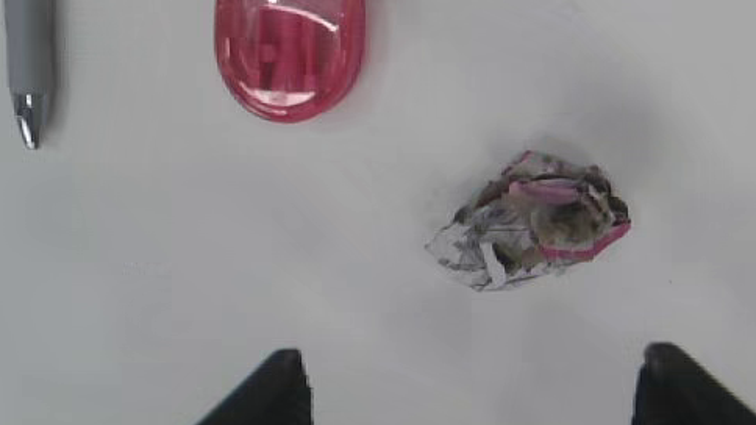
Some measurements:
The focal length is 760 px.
[INFO] in-plane offset from the gripper axis to the glossy translucent pink plastic sharpener: 44 mm to the left / 31 mm up
[INFO] the crumpled printed-paper wad distance to camera: 198 mm
[INFO] L/R offset from the fingertips to the crumpled printed-paper wad: 18 mm to the right
